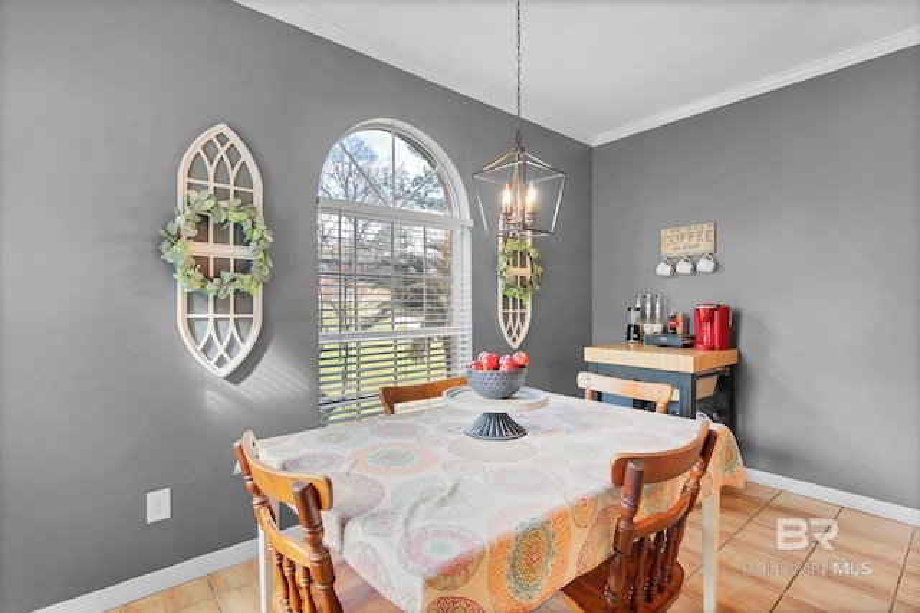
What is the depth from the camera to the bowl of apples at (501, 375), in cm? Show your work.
Opposite edges: (466, 375), (525, 375)
Actual size across the view ~ 20.3 cm
Apparent size = 525 - 466 = 59 px
Focal length ~ 470 px
Distance = focal length * actual size / apparent size = 470 * 20.3 / 59 = 161.7 cm
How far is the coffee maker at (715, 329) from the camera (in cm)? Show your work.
Opposite edges: (711, 303), (711, 350)
Actual size across the view ~ 31.9 cm
Apparent size = 350 - 303 = 47 px
Distance = focal length * actual size / apparent size = 470 * 31.9 / 47 = 319.0 cm
